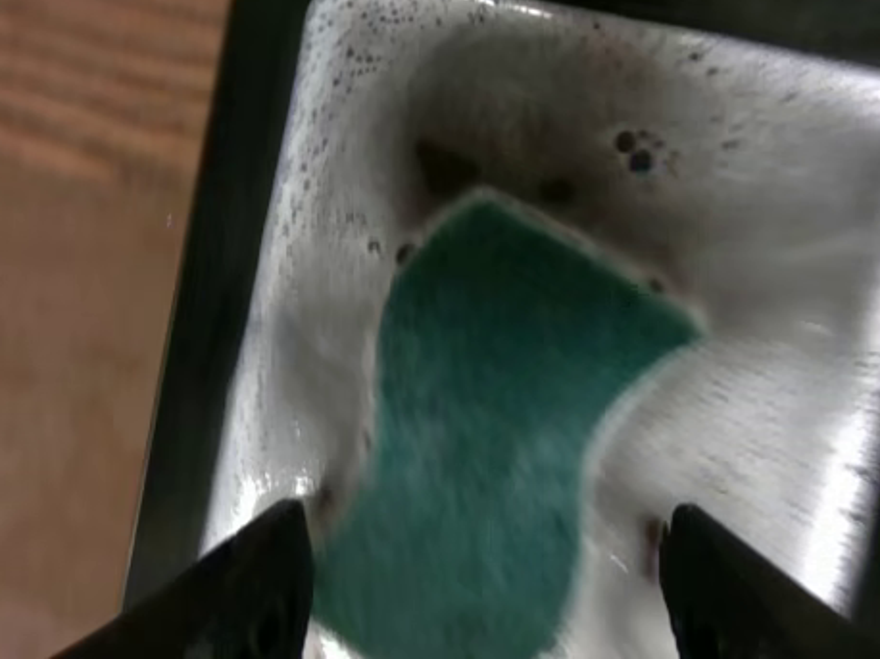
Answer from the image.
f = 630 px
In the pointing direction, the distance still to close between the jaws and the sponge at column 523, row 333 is 6.3 cm.
